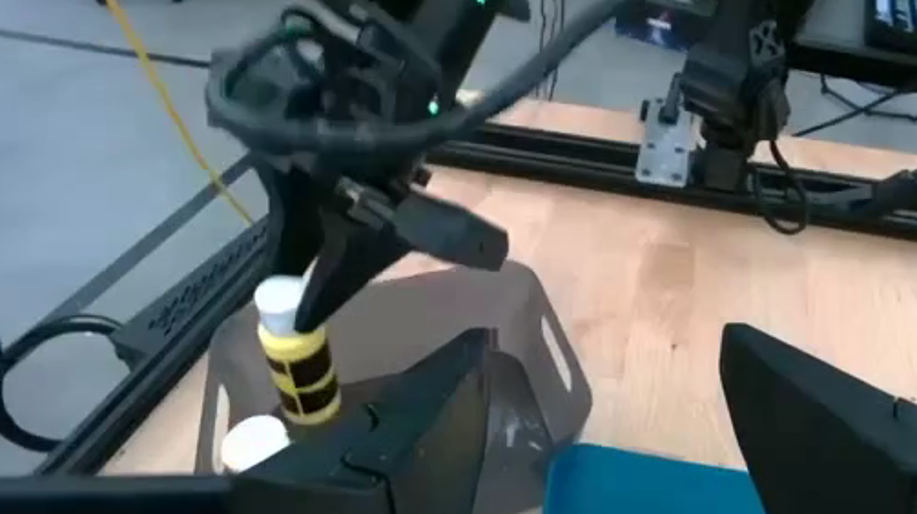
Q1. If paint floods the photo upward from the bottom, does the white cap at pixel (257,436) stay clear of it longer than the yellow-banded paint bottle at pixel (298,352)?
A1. No.

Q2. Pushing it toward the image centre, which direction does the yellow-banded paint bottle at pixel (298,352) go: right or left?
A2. Right.

